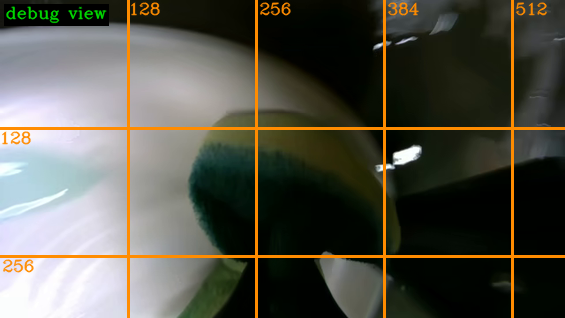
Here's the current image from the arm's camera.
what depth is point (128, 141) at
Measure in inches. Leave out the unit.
3.6
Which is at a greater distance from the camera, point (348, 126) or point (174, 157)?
point (348, 126)
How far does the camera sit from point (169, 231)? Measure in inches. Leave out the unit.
4.2
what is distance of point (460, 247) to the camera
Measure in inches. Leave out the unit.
3.8
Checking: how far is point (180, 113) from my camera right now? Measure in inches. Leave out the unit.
3.7
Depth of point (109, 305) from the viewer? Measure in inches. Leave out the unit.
4.1
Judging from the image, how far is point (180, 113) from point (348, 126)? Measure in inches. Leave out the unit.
2.6
